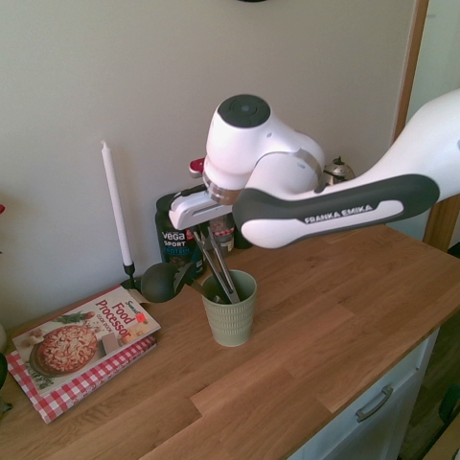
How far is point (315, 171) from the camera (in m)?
0.540
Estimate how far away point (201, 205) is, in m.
0.645
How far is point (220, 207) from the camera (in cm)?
68.6
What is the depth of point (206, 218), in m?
0.694
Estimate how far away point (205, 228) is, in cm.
74.8
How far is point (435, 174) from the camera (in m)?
0.390
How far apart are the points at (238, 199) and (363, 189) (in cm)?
16.5
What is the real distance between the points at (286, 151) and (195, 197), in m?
0.188
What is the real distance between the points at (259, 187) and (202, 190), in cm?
16.0
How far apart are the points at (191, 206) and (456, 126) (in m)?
0.400
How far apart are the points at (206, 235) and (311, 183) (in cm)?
31.0
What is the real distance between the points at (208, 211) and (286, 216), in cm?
23.7
